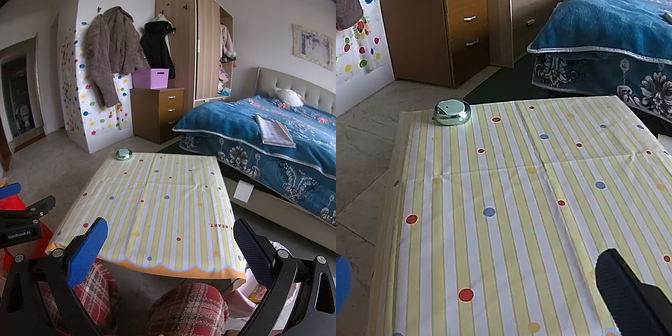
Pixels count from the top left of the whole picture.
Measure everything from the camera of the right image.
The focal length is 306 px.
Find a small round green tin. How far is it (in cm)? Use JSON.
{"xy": [451, 111], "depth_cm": 53.8}
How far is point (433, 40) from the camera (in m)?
1.459
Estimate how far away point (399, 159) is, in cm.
49.1
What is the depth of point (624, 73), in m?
0.649
